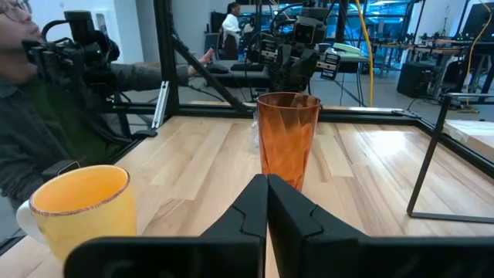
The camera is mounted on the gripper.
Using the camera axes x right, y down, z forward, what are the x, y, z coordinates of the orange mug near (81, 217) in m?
(-0.140, 0.065, 0.212)
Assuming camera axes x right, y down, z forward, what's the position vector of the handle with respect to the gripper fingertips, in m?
(-0.230, 0.062, 0.140)
